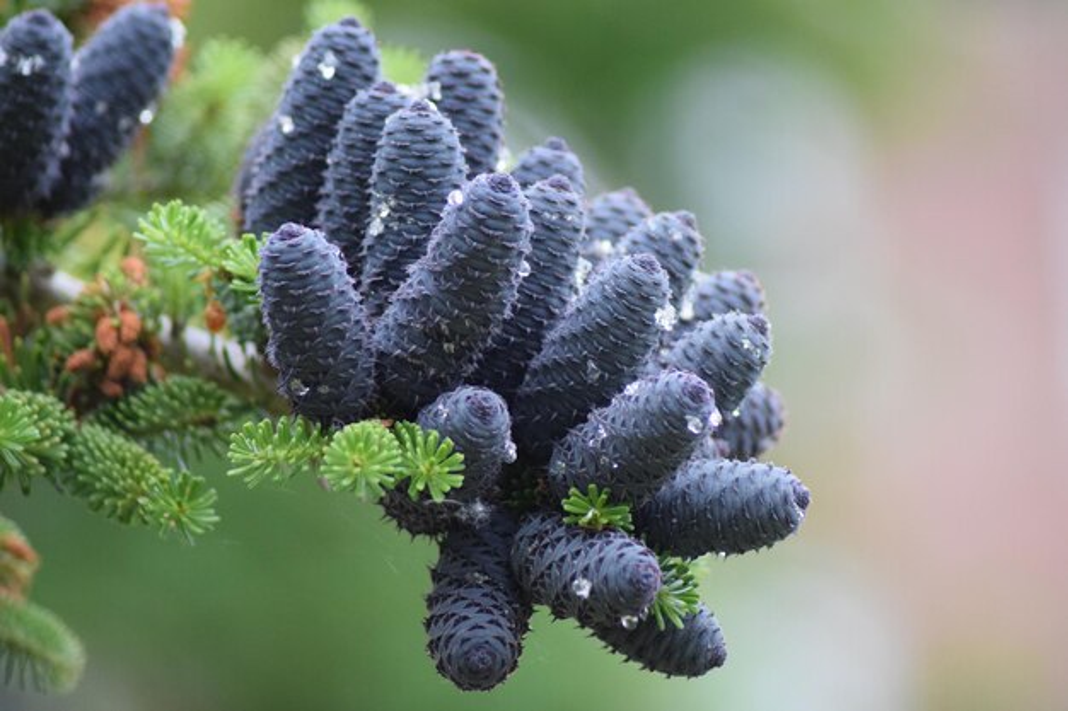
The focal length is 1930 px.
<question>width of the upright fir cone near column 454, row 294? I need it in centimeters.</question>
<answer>I'd say 2.4 cm.</answer>
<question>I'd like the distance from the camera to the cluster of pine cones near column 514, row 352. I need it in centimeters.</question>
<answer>I'd estimate 47.3 cm.</answer>
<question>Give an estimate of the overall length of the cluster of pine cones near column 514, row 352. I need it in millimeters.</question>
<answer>About 174 mm.</answer>
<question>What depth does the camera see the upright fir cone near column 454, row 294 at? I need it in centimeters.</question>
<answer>44.5 cm.</answer>
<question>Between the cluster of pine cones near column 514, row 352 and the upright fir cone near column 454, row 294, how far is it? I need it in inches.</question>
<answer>Straight line: 1.3 in.</answer>
